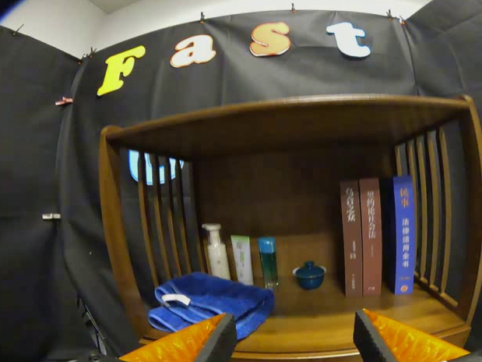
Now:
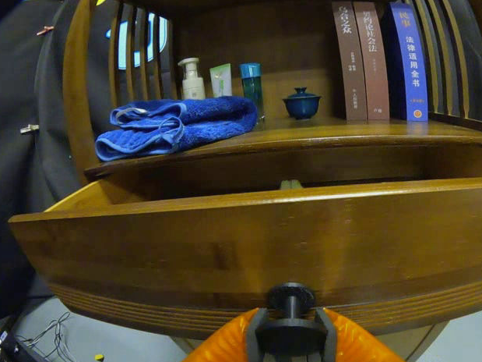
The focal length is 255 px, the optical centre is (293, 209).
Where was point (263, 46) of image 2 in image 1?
[277, 203]
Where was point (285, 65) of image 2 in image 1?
[296, 225]
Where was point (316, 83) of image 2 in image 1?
[323, 247]
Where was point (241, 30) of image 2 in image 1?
[257, 187]
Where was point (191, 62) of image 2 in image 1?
[215, 229]
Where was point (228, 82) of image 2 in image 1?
[248, 255]
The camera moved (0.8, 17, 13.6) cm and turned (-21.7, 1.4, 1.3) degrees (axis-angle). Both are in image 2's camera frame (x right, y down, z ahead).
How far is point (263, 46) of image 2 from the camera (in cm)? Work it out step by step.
Same point in image 1: (277, 203)
Lens distortion: too large to triangulate
Depth ~ 44.7 cm
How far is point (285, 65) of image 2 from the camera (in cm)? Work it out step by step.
Same point in image 1: (296, 225)
Lens distortion: too large to triangulate
Depth ~ 46.9 cm
